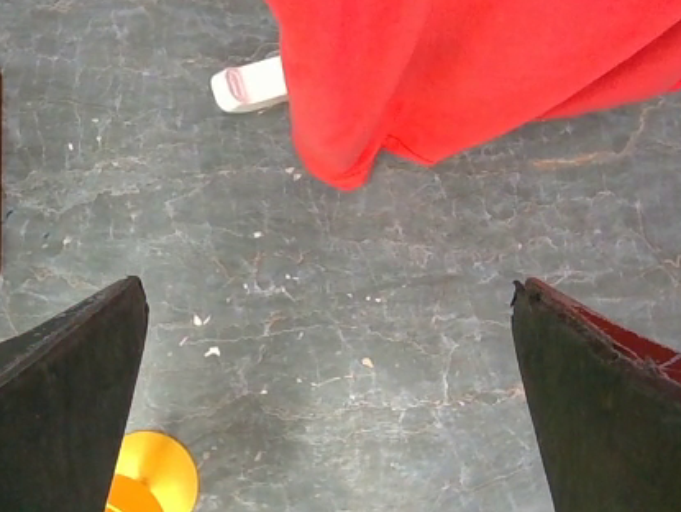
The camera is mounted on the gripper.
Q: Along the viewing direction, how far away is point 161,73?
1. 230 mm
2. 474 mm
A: 2. 474 mm
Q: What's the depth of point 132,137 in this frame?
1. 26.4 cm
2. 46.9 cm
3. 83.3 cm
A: 2. 46.9 cm
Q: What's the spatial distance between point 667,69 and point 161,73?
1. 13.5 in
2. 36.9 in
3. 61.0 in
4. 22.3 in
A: 1. 13.5 in
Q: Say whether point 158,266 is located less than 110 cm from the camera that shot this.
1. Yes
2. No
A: 1. Yes
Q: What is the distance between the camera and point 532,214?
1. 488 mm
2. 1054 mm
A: 1. 488 mm
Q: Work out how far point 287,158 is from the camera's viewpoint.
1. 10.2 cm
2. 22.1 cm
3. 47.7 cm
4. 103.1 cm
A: 3. 47.7 cm
